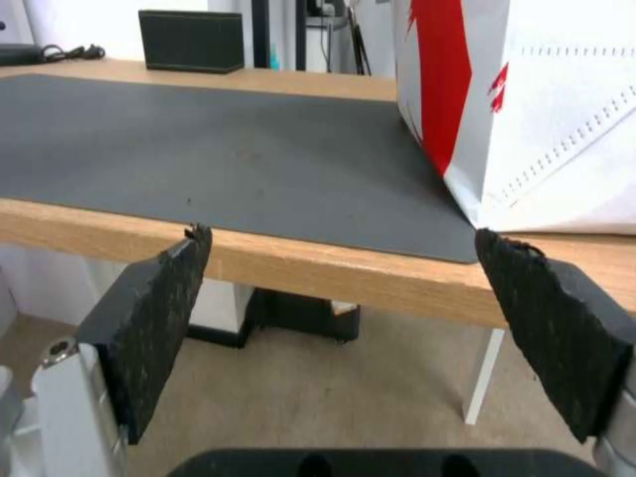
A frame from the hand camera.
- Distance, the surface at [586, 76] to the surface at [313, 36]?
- 172.6 cm
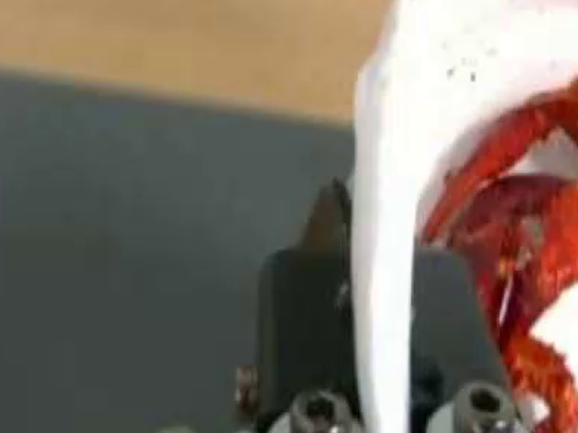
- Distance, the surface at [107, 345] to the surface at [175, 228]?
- 5.8 cm
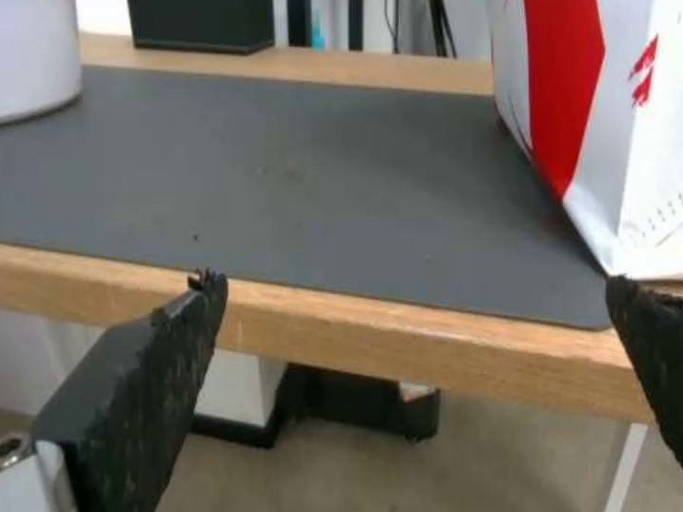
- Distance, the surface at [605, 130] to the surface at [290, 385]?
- 119.0 cm
